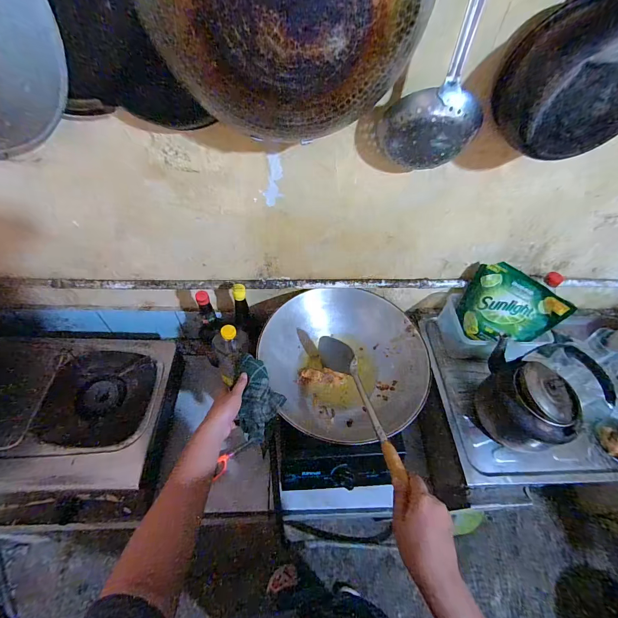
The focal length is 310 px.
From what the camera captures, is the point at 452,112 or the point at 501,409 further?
the point at 501,409

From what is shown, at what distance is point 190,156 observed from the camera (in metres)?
0.55

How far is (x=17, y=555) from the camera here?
1.09 meters

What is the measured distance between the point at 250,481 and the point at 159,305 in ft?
1.67

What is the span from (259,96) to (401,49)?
0.17 m

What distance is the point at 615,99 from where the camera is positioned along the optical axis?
1.315 feet

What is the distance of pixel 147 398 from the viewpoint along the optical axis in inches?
29.39

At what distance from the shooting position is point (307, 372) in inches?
29.82

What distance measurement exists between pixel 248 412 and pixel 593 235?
0.87 metres

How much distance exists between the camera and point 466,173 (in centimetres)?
59.6

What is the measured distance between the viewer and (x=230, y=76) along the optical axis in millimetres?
350

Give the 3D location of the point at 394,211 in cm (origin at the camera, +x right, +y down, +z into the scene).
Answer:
(18.0, -20.6, 66.3)

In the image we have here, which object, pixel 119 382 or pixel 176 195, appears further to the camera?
pixel 119 382

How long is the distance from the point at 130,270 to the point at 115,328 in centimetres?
24.3

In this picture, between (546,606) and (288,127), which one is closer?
(288,127)

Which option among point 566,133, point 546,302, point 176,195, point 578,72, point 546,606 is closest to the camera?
point 578,72

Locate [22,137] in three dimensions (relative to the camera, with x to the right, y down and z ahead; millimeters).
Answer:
(-400, -240, 440)

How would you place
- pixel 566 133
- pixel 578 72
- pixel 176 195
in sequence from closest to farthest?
pixel 578 72 < pixel 566 133 < pixel 176 195

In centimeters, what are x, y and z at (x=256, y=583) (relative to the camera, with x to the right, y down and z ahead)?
(-11.1, 58.2, 66.9)

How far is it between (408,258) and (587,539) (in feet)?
4.79

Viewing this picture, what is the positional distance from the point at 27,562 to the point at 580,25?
6.325 feet

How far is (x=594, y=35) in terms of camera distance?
1.220ft

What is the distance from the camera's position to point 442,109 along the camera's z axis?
0.43 meters
